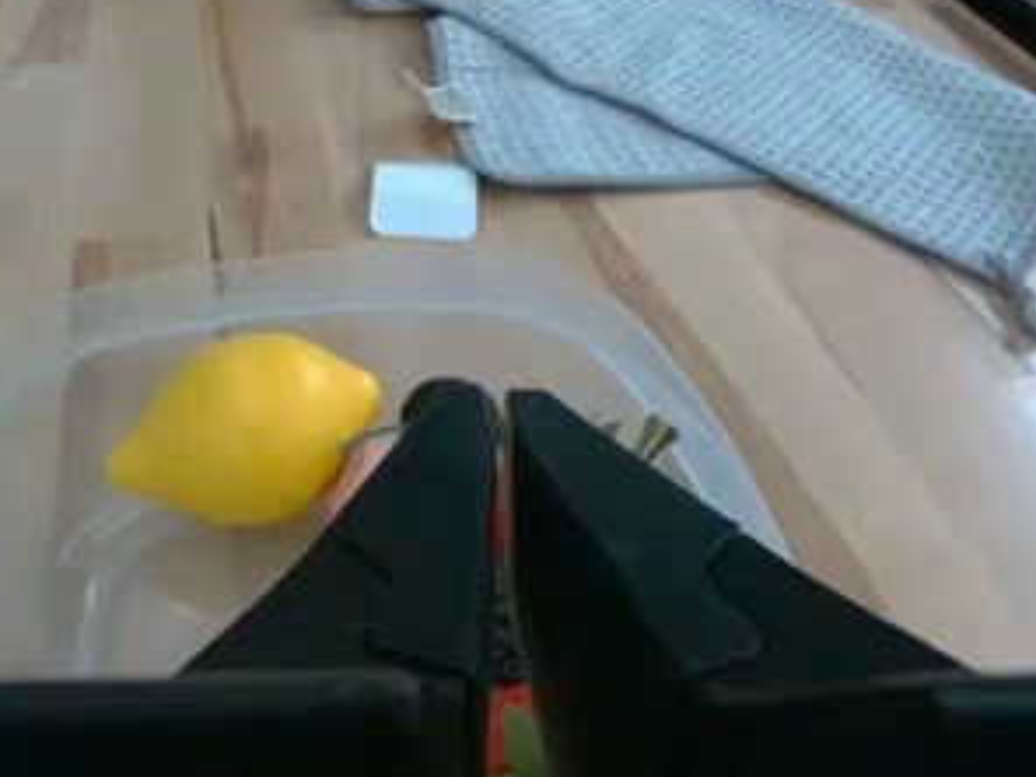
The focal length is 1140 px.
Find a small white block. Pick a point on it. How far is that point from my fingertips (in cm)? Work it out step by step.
Where the fingertips would meet: pixel (521, 434), depth ≈ 10.9 cm
Small white block: pixel (425, 190), depth ≈ 39.9 cm
Forward = object depth - fingertip depth = 39.9 - 10.9 = 29.0 cm
Right of the fingertips ≈ -0.5 cm
Down from the fingertips ≈ -3.6 cm
Straight-line distance = √(forward² + right² + down²) = √(29.0² + (-0.5)² + (-3.6)²) = 29.2 cm
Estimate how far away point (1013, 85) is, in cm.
44.2
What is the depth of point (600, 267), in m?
0.369
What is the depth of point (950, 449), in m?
0.307
